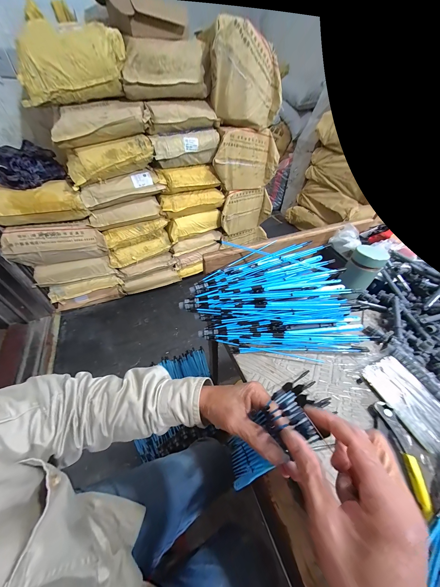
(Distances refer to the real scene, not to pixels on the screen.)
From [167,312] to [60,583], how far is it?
122.6 cm

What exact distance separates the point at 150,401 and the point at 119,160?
43.43 inches

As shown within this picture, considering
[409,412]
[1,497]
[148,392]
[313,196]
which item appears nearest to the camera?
[1,497]

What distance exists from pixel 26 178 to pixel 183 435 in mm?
1263

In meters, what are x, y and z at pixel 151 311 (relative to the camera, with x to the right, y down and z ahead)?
(-0.469, 0.120, 1.352)

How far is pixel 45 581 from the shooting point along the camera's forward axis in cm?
15.0

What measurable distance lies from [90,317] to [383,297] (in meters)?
1.50

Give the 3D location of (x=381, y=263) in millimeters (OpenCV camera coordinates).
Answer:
(341, -63, 416)

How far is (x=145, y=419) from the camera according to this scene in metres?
0.26

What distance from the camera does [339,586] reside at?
4.50 inches

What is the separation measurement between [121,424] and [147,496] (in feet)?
0.81

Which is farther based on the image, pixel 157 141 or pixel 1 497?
pixel 157 141

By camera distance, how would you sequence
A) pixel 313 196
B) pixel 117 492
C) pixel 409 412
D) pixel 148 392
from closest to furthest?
pixel 148 392 → pixel 409 412 → pixel 117 492 → pixel 313 196

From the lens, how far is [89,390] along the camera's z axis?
0.27 meters

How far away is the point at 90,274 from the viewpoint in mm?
1223

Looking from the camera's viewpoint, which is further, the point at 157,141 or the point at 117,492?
the point at 157,141

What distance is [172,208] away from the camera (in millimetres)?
1216

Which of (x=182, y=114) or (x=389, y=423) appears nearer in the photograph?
(x=389, y=423)

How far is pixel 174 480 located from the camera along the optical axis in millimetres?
401

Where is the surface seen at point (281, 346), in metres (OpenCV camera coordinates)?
(0.118, 0.100, 0.375)

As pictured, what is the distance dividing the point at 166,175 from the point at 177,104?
0.30 m

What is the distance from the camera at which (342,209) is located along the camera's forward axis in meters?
1.69

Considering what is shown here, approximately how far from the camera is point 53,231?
1.02 metres
